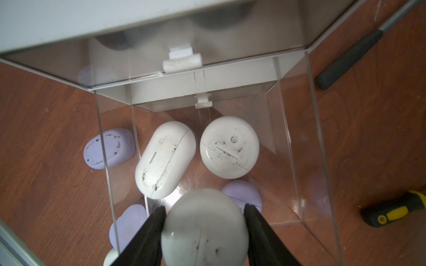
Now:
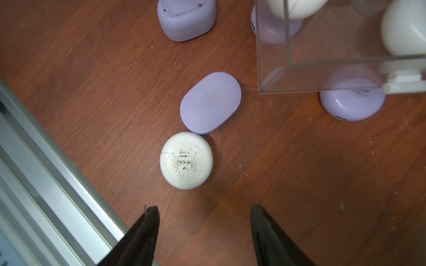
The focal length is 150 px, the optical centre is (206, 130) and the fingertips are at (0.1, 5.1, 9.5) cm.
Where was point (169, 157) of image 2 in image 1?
out of view
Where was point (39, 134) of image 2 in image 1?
[20, 248]
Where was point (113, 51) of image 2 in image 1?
[64, 177]
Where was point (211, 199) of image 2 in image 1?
out of view
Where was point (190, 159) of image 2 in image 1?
out of view
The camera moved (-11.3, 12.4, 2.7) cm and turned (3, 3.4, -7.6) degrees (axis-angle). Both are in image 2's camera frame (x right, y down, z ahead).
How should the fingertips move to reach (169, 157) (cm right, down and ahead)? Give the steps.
Same point in image 1: out of view, so can't triangulate
Estimated depth ~ 13.2 cm
Right of the camera ~ -3.2 cm
Down from the camera ~ 2.2 cm
From the fingertips = (right, down, depth) - fingertips = (-3.2, 2.2, 13.2) - (0.1, 5.1, 9.5) = (-3.3, -2.9, 3.7) cm
Between the fingers? no
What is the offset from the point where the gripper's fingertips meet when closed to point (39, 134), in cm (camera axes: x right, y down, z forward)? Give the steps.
Same point in image 1: (20, 248)
Lens distortion: small, but non-square pixels can throw off triangulation
Estimated depth ~ 15.9 cm
Right of the camera = (x - centre x) * depth / focal length = (39 - 206) * 15.9 / 150 = -17.7 cm
Down from the camera = (y - centre y) * depth / focal length = (134 - 130) * 15.9 / 150 = 0.4 cm
From the fingertips = (right, down, depth) - fingertips = (-17.7, 0.4, 15.9) - (0.1, 5.1, 9.5) = (-17.8, -4.7, 6.4) cm
Between the fingers? no
